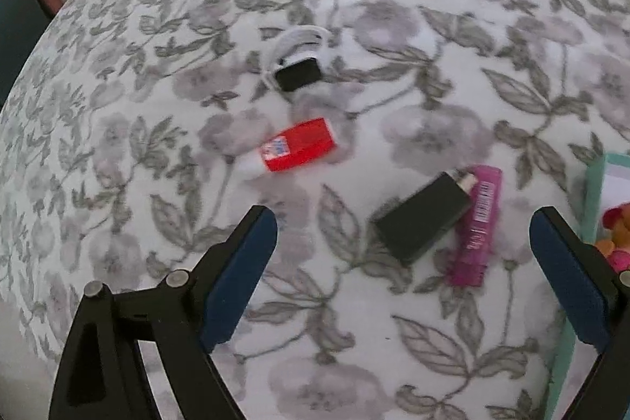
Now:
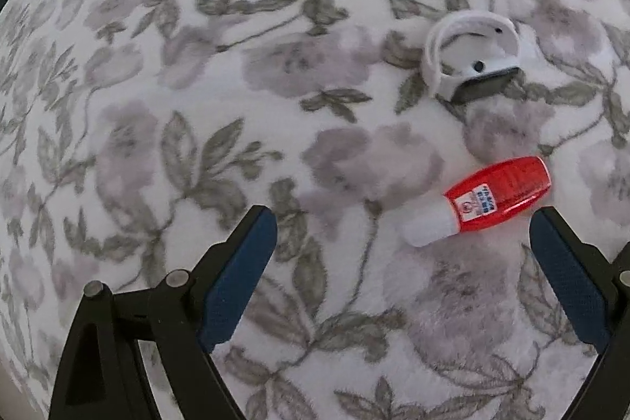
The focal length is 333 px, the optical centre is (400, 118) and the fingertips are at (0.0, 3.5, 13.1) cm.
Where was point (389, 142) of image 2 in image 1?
[243, 120]
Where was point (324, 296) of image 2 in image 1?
[198, 215]
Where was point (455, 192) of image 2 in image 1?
[264, 144]
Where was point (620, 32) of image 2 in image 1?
[444, 15]
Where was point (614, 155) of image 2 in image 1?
[422, 116]
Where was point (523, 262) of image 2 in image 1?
[322, 198]
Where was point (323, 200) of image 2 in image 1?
[204, 156]
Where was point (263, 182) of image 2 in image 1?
[177, 149]
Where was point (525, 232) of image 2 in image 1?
[328, 176]
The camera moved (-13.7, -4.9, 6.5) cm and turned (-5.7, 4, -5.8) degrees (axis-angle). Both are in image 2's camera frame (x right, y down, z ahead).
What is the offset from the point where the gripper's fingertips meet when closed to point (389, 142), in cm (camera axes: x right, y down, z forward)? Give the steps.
In image 1: (243, 120)
Lens distortion: too large to triangulate
Estimated depth: about 17.3 cm
Right of the camera = (x - centre x) * depth / focal length = (389 - 400) * 17.3 / 333 = -0.6 cm
Down from the camera = (y - centre y) * depth / focal length = (142 - 118) * 17.3 / 333 = 1.2 cm
From the fingertips = (right, down, depth) - fingertips = (-0.6, 1.2, 17.3) - (0.0, 3.5, 13.1) = (-0.6, -2.3, 4.2) cm
Between the fingers? no
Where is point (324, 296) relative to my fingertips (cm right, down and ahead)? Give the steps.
In image 1: (198, 215)
Lens distortion: too large to triangulate
Estimated depth: about 14.0 cm
Right of the camera: about -3.7 cm
Down from the camera: about 8.5 cm
From the fingertips = (right, down, depth) - fingertips = (-3.7, 8.5, 14.0) - (0.0, 3.5, 13.1) = (-3.7, 5.0, 0.9) cm
Between the fingers? no
